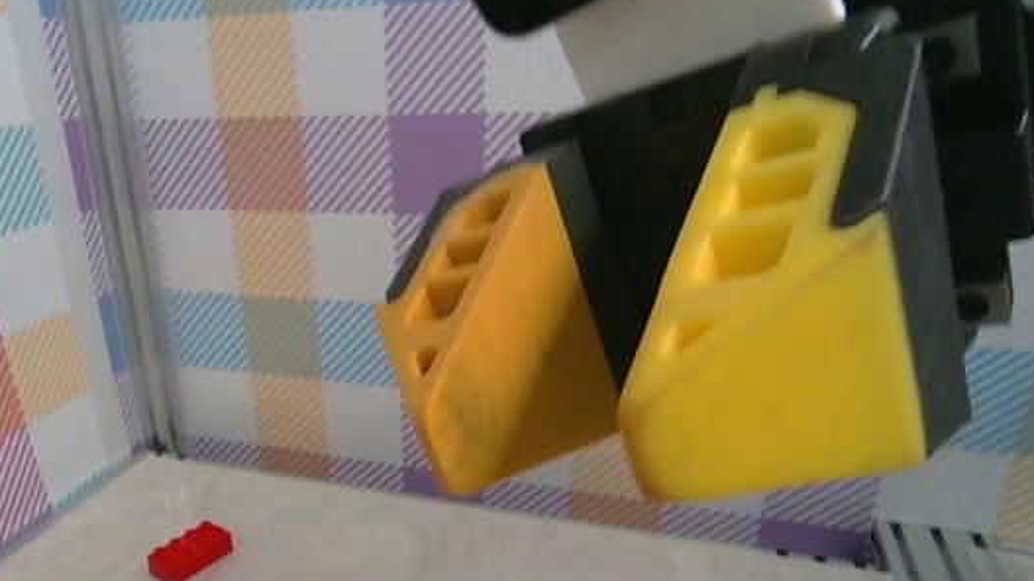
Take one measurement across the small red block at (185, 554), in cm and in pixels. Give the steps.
Actual size ≈ 6.7 cm
Endpoints: (154, 575), (225, 530)
Size in the image = √((225 - 154)² + (575 - 530)²) = 84 px
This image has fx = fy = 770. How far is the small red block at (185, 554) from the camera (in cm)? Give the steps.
Distance = focal length · actual size / size in the image = 770 · 6.7 / 84 = 61.4 cm
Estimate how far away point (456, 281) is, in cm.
13.4
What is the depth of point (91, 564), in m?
0.65
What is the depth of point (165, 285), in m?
0.84
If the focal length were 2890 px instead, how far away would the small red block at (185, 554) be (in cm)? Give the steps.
Distance = focal length · actual size / size in the image = 2890 · 6.7 / 84 = 230.5 cm
